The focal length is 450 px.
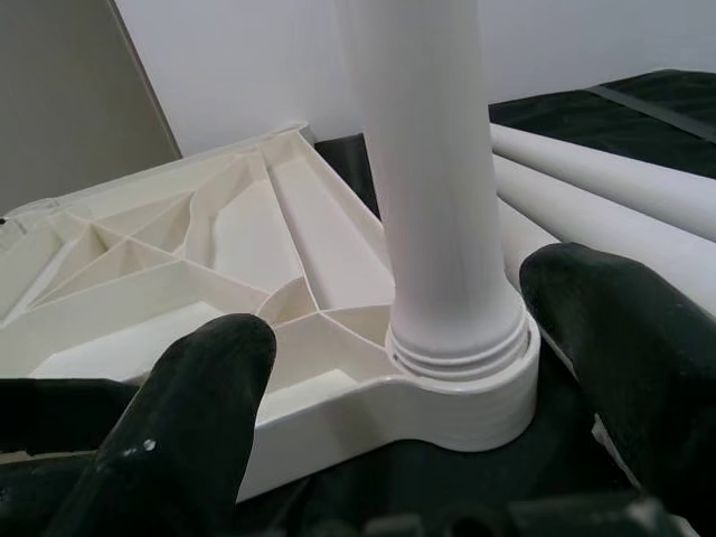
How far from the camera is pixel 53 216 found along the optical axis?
450 mm

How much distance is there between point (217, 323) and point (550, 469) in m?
0.130

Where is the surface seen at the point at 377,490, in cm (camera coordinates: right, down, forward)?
(0.7, 8.2, 16.2)

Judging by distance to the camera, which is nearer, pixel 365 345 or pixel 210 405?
pixel 210 405

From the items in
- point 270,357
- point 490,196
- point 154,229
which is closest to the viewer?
point 270,357

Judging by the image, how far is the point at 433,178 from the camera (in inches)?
5.11

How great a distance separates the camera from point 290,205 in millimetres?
415

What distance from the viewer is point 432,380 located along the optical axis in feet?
0.522

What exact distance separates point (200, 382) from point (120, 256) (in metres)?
0.321

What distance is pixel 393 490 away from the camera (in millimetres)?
161

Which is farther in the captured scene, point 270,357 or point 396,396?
point 396,396

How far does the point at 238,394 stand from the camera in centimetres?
7.9

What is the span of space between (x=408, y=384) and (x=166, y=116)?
21.81 inches

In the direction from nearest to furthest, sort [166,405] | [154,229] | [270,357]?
1. [166,405]
2. [270,357]
3. [154,229]

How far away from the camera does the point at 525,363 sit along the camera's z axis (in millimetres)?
155

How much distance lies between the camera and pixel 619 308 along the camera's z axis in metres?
0.071

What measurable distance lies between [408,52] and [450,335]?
0.089 meters

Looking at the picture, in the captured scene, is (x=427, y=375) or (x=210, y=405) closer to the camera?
(x=210, y=405)

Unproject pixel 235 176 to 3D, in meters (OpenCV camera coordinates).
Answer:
(-0.140, -0.099, 0.517)

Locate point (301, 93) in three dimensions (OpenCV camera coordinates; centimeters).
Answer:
(-7.1, -20.9, 55.9)

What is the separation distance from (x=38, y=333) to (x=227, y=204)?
24.4cm

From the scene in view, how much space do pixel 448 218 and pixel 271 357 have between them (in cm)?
6.8

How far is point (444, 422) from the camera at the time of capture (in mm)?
163
